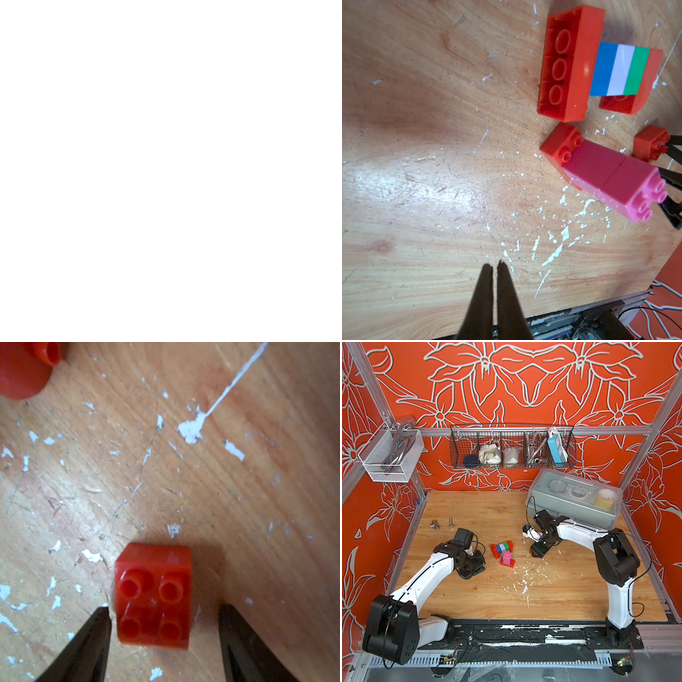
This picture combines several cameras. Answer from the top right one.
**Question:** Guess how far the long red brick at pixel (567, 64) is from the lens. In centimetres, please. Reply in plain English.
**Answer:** The distance from the camera to the long red brick at pixel (567, 64) is 13 cm.

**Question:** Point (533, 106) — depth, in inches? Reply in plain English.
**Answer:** The range from the camera to point (533, 106) is 6 in.

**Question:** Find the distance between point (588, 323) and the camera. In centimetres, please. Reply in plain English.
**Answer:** Seen from the camera, point (588, 323) lies at a depth of 44 cm.

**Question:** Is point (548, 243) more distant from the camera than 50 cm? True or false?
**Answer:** false

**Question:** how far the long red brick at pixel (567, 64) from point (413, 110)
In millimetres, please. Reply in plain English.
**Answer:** The straight-line distance between the long red brick at pixel (567, 64) and point (413, 110) is 102 mm.

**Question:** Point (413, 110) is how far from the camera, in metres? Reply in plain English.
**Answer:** The depth of point (413, 110) is 0.11 m.

